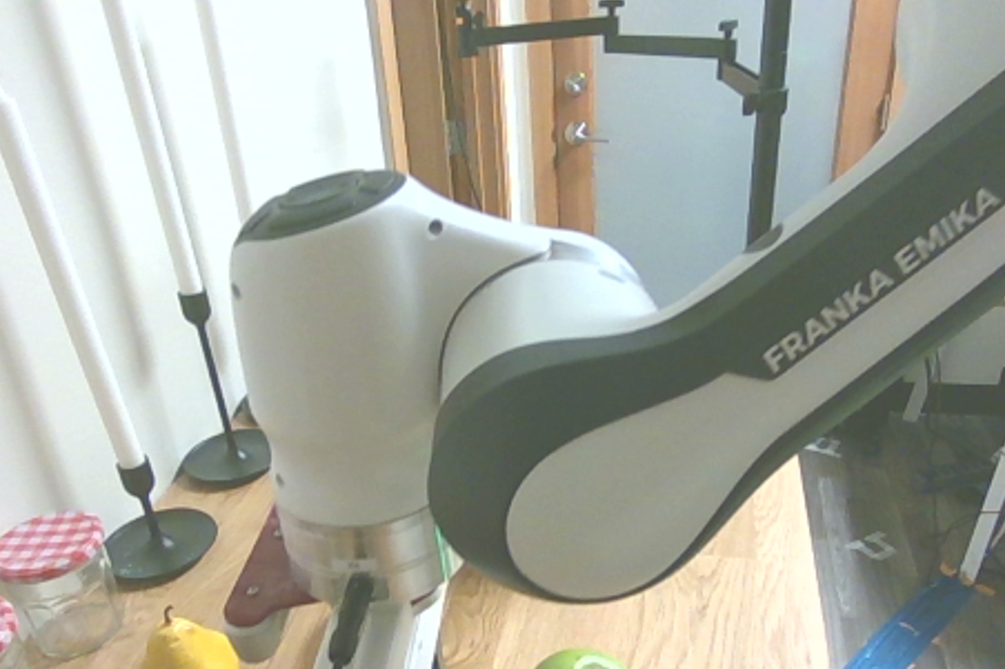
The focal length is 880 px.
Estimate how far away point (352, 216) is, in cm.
32.0
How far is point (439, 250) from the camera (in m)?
0.340
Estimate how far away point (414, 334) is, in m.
0.343
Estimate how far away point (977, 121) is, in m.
0.254
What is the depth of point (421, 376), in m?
0.352
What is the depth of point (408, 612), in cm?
40.5
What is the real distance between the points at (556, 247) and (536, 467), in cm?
12.5
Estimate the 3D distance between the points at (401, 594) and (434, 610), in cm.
8.4
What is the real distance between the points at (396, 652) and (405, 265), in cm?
16.7
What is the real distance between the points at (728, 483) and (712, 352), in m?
0.045
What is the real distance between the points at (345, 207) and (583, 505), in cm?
14.4
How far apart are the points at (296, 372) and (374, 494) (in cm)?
6.3
